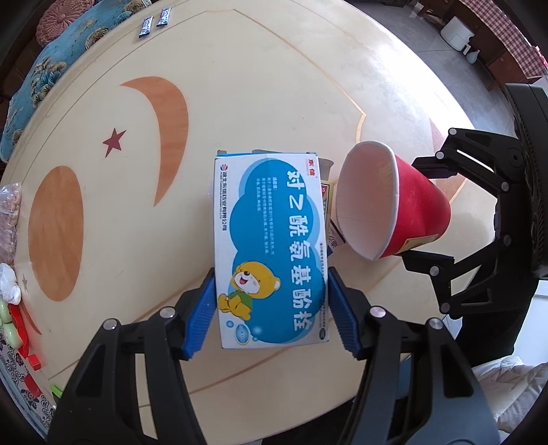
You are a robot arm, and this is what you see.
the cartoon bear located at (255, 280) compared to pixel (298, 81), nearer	cartoon bear located at (255, 280)
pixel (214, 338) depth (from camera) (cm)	16.6
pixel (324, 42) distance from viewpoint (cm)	19.7
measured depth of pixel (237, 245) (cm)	10.5
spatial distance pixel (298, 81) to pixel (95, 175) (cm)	25.3
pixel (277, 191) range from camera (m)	0.110
